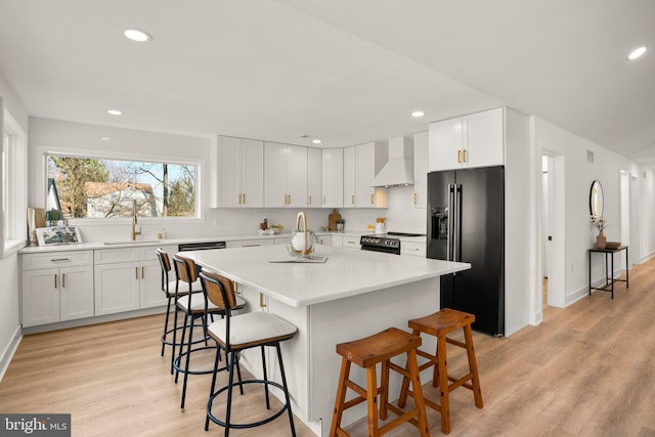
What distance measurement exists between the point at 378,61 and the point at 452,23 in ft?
2.01

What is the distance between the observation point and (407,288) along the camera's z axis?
2457 millimetres

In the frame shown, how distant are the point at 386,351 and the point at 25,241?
4.22m

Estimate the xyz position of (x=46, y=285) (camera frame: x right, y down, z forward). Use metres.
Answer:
(-3.01, 0.71, 3.76)

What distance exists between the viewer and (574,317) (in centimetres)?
423

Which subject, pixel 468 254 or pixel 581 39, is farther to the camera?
pixel 468 254

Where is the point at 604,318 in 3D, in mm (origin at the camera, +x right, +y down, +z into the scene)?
(3311, 1199, 4195)

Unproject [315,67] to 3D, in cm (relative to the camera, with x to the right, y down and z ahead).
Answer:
(-9, -116, 269)

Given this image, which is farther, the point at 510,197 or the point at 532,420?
the point at 510,197

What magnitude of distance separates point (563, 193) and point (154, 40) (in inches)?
195

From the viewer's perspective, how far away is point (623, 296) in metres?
5.23

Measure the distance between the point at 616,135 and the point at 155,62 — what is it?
247 inches

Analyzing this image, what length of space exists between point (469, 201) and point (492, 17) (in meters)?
2.08

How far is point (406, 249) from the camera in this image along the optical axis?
4.63 metres

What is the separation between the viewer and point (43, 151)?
13.7 feet

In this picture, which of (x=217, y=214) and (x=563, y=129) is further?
(x=217, y=214)

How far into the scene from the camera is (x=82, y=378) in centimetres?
276

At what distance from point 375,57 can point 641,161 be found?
8207mm

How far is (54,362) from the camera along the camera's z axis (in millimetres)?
3041

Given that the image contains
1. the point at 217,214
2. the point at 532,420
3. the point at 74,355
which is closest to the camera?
the point at 532,420

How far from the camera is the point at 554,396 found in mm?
2479

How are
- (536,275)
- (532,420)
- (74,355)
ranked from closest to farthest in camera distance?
(532,420) < (74,355) < (536,275)

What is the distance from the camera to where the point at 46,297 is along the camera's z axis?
12.3 ft
